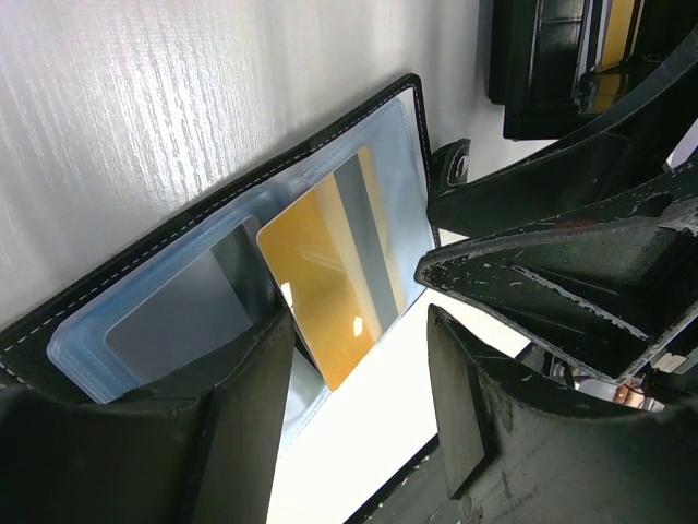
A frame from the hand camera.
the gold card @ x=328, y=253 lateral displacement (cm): left by 1
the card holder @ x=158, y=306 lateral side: left
